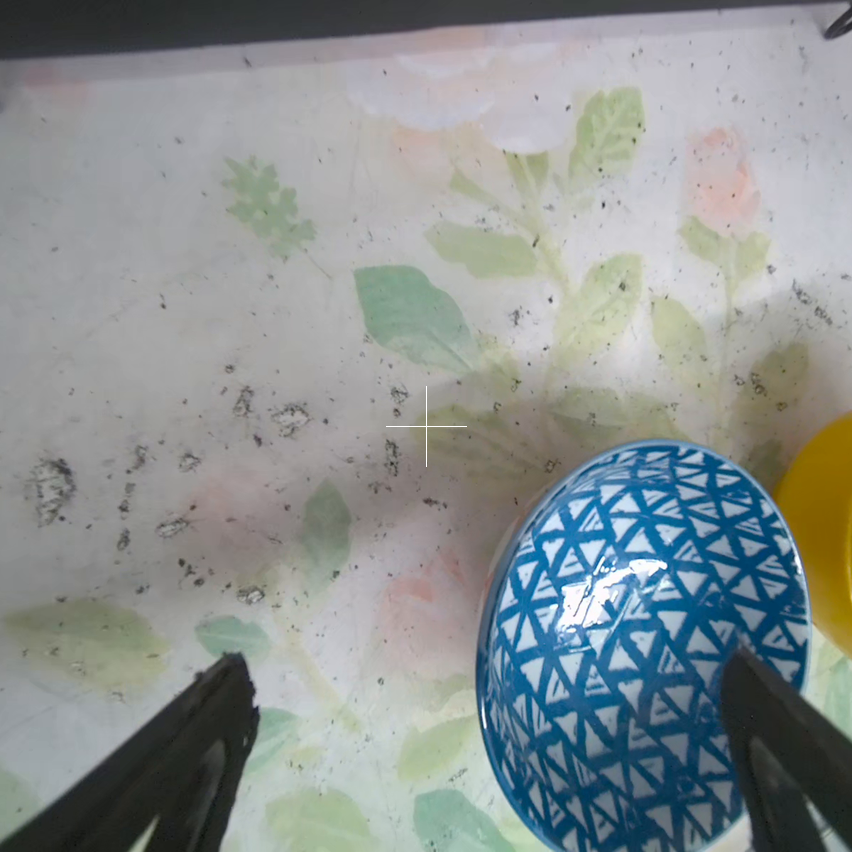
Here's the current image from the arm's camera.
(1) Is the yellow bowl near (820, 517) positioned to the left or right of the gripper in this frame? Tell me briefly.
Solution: Right, as far as I can tell.
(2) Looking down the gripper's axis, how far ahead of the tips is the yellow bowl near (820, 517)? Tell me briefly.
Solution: Around 8.2 centimeters forward.
